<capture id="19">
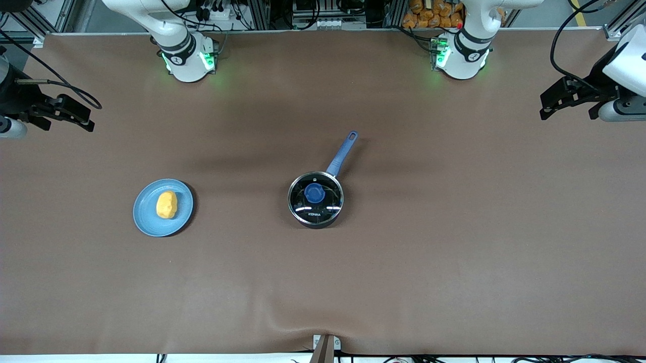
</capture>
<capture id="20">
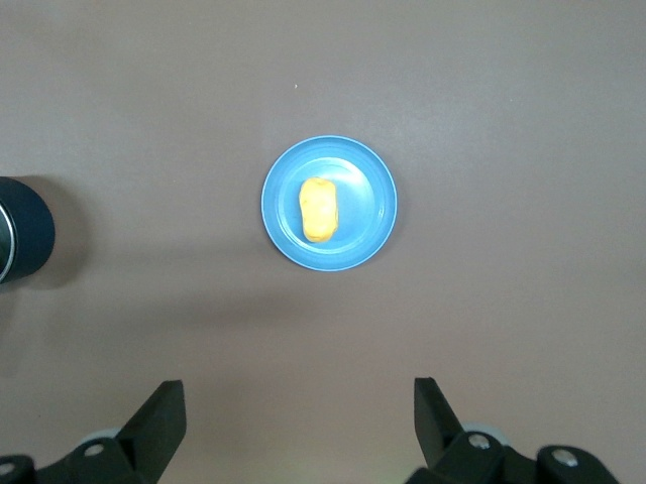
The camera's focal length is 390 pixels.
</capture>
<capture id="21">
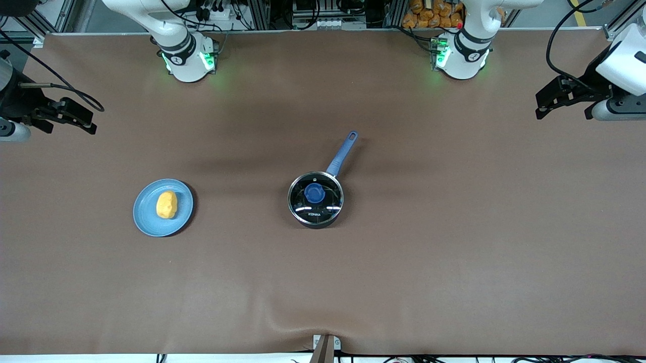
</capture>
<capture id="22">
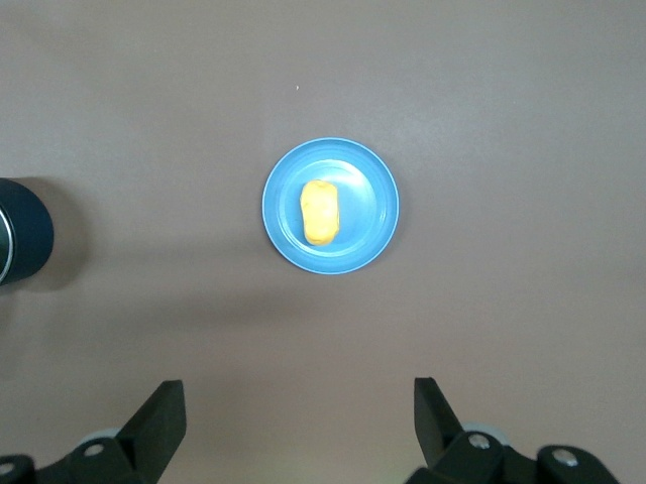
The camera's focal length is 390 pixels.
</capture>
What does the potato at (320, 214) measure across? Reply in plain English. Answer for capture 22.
Best guess: 50 mm.
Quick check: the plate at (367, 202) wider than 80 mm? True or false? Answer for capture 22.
True
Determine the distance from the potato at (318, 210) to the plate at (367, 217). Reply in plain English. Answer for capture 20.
Best guess: 87 mm.
